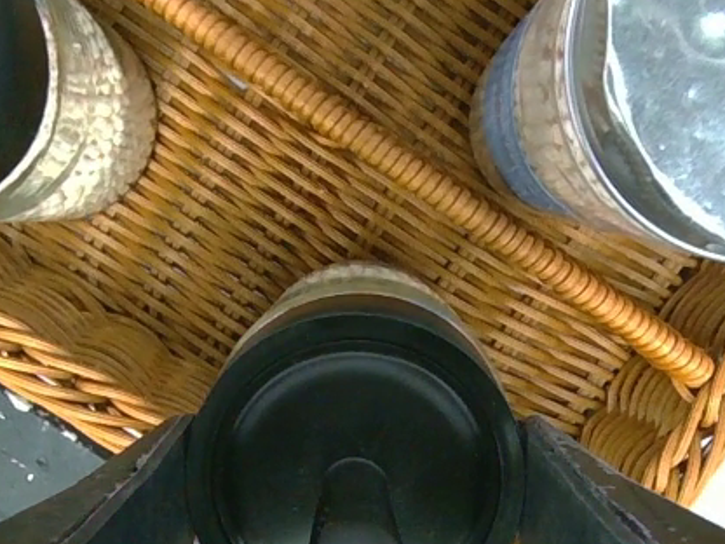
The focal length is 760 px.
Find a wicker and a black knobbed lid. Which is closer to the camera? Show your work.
Wicker: at (309, 175), depth ≈ 24.2 cm
Black knobbed lid: at (356, 454), depth ≈ 12.2 cm
Compare the depths: 12.2 < 24.2
Closer: black knobbed lid
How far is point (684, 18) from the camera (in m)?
0.090
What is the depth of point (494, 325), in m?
0.251
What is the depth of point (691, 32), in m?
0.090
